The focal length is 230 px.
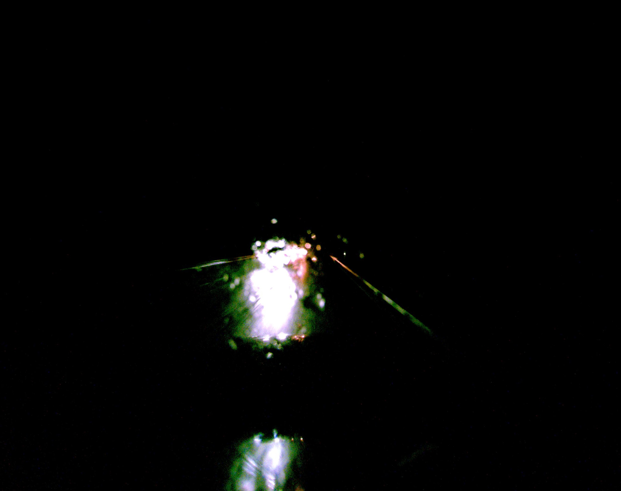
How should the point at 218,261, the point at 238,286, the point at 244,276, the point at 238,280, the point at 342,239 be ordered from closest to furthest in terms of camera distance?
the point at 238,286 → the point at 238,280 → the point at 244,276 → the point at 218,261 → the point at 342,239

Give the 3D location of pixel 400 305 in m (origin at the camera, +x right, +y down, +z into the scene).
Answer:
(2.03, 1.45, 5.52)

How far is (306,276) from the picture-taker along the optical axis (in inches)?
460

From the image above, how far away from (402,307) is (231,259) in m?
13.6

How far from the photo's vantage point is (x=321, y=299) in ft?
22.1

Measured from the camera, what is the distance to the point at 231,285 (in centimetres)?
914

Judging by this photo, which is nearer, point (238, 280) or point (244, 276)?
point (238, 280)

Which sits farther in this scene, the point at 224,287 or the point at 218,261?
the point at 218,261

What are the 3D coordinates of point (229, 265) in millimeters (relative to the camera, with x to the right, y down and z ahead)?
(-5960, 1469, 16241)

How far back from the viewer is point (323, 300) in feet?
21.8

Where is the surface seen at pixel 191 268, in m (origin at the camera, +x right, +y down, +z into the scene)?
(-5.91, 1.14, 11.10)

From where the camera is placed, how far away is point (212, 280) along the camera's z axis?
10.9 metres

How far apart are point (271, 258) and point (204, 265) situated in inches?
273

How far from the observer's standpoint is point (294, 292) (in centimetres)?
764

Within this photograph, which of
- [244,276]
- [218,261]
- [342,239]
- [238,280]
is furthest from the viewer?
[342,239]

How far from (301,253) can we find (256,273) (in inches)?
1232

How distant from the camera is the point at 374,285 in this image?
27.1 feet

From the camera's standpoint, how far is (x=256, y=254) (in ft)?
78.7

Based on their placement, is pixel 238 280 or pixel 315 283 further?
pixel 238 280

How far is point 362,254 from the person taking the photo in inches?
954

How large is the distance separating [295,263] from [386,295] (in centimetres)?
1391

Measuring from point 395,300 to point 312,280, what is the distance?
15.9 ft

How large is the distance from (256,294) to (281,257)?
11.8 metres
